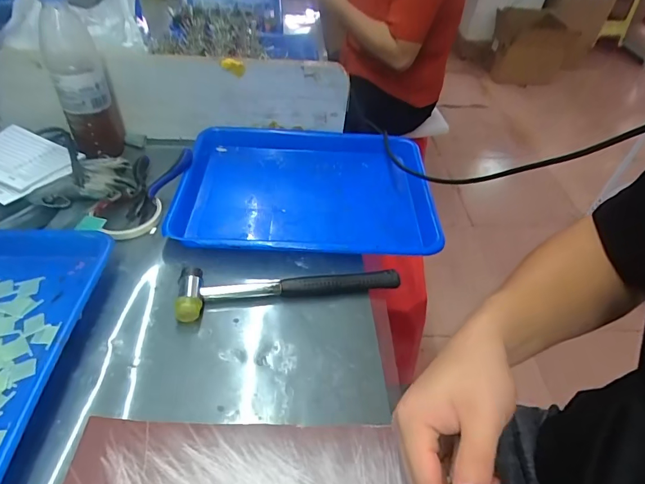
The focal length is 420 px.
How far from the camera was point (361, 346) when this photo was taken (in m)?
0.419

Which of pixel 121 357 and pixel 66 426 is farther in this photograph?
pixel 121 357

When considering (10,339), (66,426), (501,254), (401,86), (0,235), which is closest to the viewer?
(66,426)

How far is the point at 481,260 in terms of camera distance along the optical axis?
155.2cm

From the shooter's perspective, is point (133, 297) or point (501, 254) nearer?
point (133, 297)

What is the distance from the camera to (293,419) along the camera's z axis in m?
0.368

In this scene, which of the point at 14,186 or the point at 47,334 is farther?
the point at 14,186

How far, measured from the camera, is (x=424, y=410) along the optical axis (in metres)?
0.282

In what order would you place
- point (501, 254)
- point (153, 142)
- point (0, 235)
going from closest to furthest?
point (0, 235) < point (153, 142) < point (501, 254)

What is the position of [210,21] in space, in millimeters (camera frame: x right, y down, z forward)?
(-232, -458, 866)

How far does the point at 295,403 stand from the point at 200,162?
0.378 metres

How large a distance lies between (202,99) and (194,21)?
360 mm

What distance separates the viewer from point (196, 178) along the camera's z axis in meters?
0.578

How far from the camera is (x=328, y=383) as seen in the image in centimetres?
39.4

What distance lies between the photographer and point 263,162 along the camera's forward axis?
2.047 feet

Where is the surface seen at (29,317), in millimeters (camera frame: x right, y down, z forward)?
(-287, 74, 408)

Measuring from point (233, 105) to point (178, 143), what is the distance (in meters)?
0.107

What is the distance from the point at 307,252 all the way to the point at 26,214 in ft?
1.122

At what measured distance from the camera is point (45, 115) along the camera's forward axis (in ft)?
1.995

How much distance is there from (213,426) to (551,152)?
2.633m

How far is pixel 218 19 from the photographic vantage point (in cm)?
87.2

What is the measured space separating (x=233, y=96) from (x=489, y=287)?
4.180ft

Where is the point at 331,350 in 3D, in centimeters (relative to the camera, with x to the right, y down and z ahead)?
(0.9, 10.9, 41.7)
